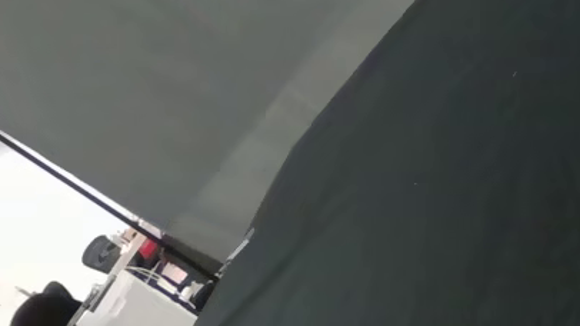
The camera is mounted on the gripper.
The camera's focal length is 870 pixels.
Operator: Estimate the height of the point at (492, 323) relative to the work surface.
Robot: Its height is 0.0 cm.
